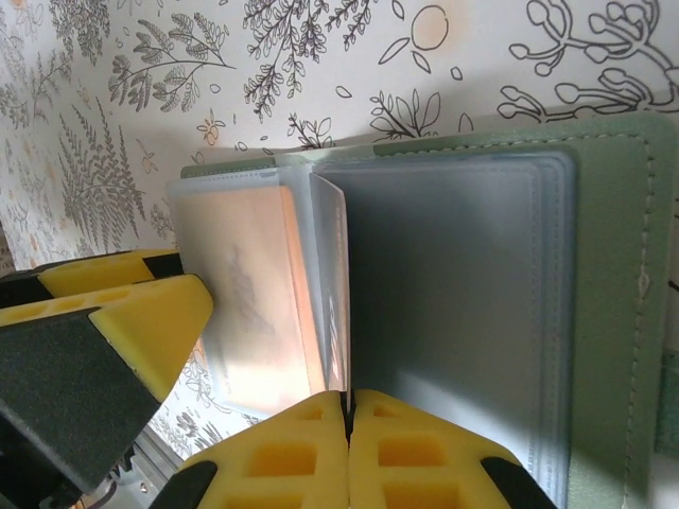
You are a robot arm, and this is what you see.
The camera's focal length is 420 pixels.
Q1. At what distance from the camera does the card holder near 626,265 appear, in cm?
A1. Roughly 6.7cm

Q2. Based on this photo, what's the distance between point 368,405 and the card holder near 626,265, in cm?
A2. Roughly 5.2cm

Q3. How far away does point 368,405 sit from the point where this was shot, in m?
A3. Roughly 0.083m

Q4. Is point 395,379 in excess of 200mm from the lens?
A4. No

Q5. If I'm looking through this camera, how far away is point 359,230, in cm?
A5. Roughly 10.3cm

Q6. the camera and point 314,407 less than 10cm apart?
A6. Yes

